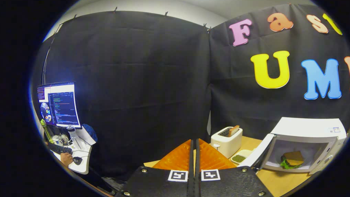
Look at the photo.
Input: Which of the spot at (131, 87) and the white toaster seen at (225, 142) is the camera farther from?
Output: the spot at (131, 87)
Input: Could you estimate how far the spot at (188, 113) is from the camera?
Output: 97.9 centimeters
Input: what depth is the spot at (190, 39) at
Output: 98.0 centimeters
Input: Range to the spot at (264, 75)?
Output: 62.3 centimeters
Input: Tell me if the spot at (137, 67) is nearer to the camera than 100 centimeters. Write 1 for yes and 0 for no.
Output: 1
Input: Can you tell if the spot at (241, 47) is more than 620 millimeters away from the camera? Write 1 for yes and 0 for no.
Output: 1
